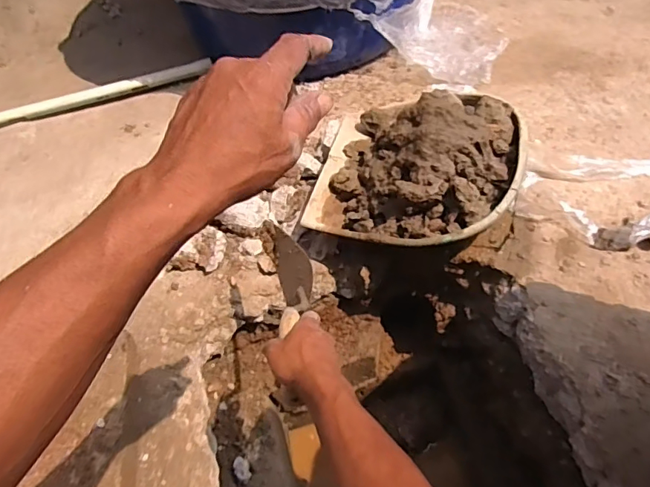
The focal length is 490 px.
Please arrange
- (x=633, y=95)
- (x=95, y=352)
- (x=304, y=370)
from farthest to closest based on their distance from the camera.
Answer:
(x=633, y=95) → (x=304, y=370) → (x=95, y=352)

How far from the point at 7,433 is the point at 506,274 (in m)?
0.773

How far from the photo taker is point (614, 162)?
0.939 metres

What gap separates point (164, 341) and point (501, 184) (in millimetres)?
624

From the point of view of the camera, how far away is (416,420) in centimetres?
105.3

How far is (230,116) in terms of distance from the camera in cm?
26.9

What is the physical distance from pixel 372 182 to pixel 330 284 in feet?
0.685

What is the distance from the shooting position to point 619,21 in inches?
51.78

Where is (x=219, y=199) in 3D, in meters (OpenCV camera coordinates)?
(-0.056, -0.024, 0.266)

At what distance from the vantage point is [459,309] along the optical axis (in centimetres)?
94.2

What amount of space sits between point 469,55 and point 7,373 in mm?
1295

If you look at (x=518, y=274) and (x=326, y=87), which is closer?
(x=518, y=274)

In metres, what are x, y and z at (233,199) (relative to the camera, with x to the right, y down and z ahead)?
(-0.051, -0.025, 0.276)

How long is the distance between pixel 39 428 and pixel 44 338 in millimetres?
41

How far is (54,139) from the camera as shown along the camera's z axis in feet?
4.150

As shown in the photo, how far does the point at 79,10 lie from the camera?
65.35 inches

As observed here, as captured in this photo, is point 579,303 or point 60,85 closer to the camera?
point 579,303

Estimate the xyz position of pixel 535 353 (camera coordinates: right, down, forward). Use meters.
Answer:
(0.336, 0.175, 0.754)

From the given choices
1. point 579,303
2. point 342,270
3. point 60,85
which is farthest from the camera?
point 60,85

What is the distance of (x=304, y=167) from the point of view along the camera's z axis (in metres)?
1.033

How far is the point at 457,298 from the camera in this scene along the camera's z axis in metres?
0.935

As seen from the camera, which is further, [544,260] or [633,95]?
[633,95]

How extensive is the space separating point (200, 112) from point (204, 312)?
0.653 m
